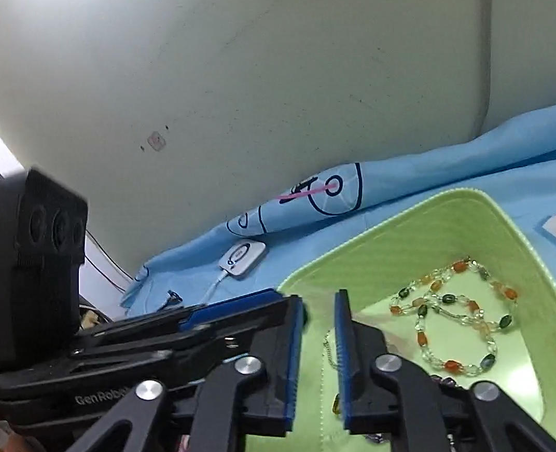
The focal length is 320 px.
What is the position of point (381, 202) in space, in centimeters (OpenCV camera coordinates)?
(9.9, -2.3, 29.2)

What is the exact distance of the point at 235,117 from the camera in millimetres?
344

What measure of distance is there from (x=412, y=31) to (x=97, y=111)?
0.450 metres

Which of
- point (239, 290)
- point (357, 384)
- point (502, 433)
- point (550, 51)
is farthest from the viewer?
point (239, 290)

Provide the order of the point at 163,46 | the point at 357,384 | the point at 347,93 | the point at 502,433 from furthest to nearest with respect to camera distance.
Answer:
the point at 163,46 → the point at 347,93 → the point at 357,384 → the point at 502,433

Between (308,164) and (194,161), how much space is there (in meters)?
0.167

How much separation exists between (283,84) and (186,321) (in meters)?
0.236

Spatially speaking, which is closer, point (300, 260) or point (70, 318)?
point (70, 318)

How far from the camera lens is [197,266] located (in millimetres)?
561

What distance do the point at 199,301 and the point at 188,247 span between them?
0.427 ft

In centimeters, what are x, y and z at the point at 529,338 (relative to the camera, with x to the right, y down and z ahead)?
(12.5, 5.8, 11.7)

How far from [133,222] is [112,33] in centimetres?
39.8

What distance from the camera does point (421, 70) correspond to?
22.8 cm

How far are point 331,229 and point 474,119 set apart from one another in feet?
0.602

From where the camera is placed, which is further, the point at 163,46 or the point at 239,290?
the point at 239,290

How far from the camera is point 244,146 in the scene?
1.217 feet

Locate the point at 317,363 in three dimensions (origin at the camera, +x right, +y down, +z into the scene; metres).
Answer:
(0.027, 0.101, 0.219)

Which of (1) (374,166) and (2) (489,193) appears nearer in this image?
(2) (489,193)

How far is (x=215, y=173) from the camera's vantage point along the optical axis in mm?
423

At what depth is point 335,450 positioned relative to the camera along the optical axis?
6.27 inches

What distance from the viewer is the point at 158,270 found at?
684mm

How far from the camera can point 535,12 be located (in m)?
0.142

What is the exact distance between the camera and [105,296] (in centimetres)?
81.2
